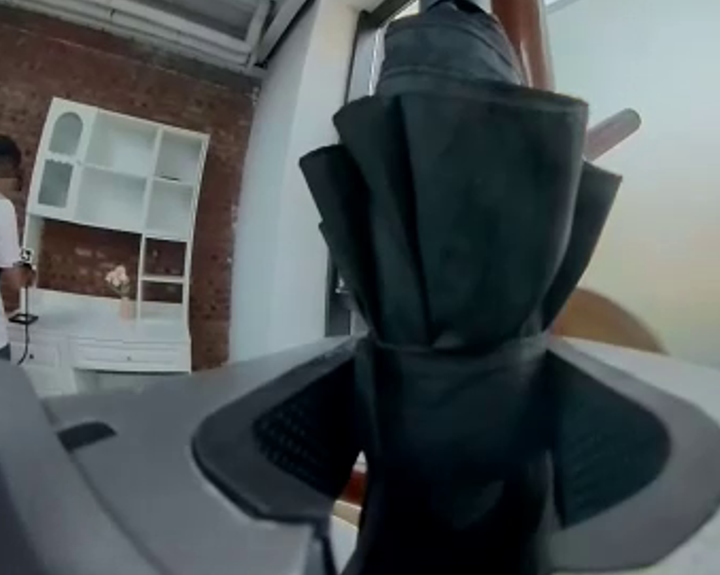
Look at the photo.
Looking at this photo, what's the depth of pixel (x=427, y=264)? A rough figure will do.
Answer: 8 cm.
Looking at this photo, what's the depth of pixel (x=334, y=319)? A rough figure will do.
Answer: 162 cm.
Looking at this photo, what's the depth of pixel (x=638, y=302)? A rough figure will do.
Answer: 54 cm.
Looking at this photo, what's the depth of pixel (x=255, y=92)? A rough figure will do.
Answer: 237 cm.
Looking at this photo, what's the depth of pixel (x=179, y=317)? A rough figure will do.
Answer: 225 cm.
